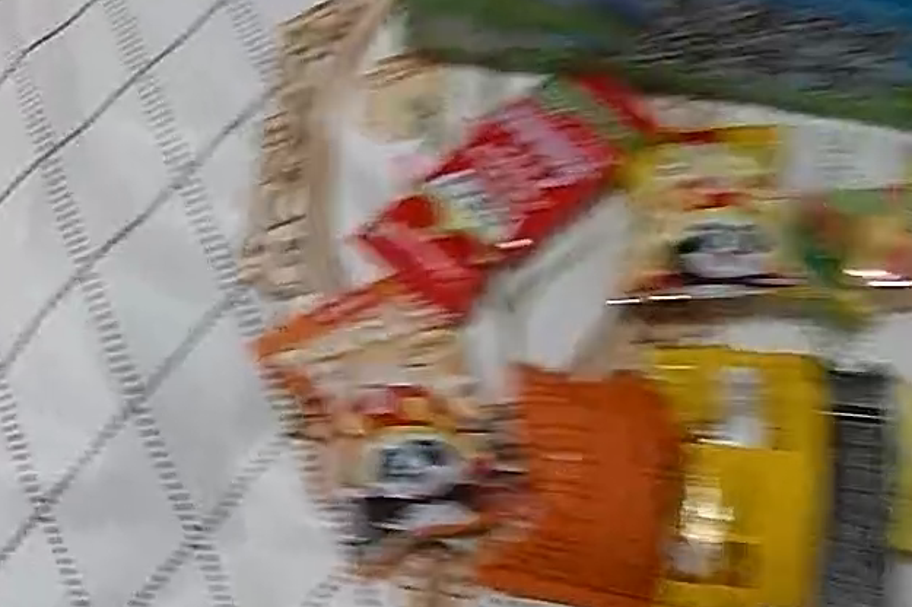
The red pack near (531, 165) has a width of 5 cm.
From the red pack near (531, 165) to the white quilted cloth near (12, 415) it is 23 cm.
